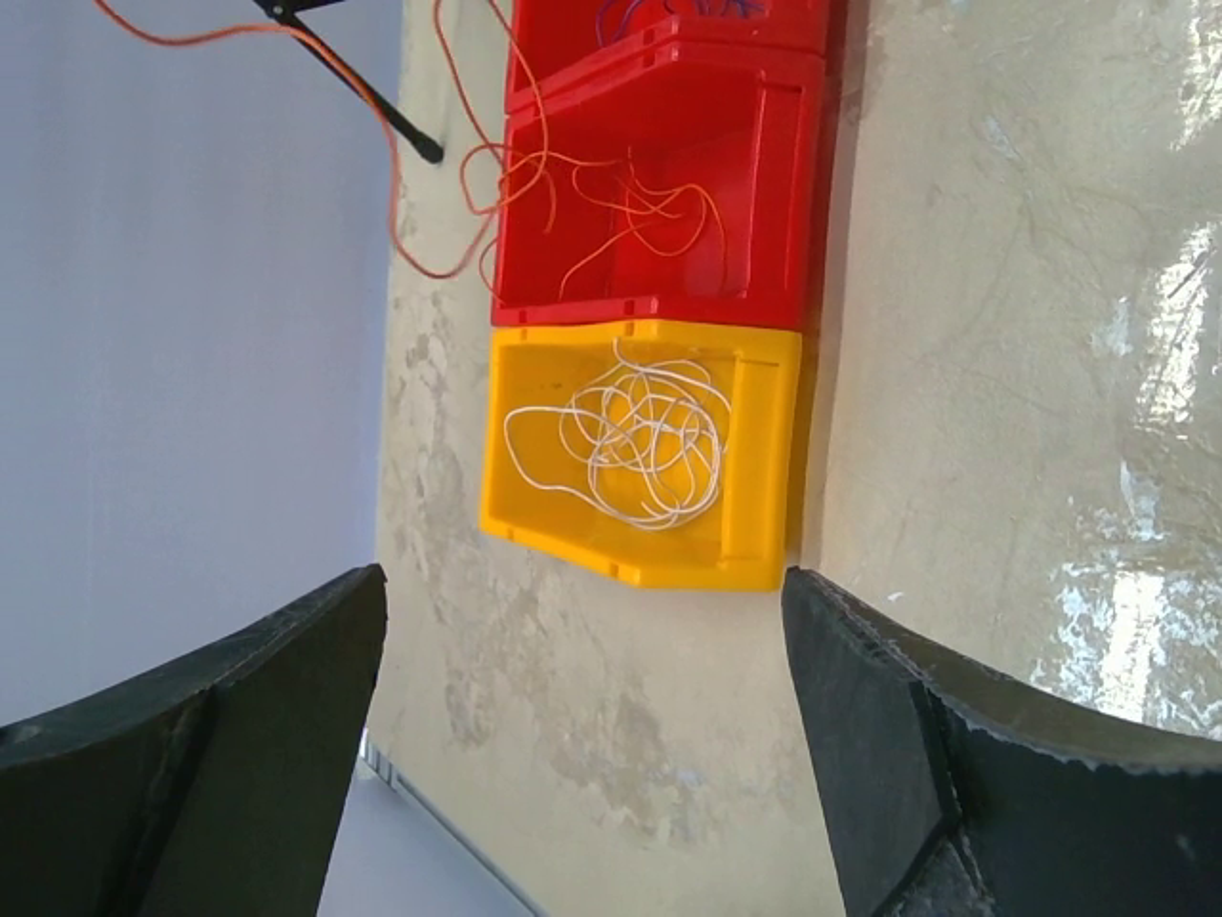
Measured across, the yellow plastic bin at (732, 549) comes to 11.8 cm.
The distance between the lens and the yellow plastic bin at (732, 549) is 34.1 cm.
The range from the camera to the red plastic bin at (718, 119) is 37.5 cm.
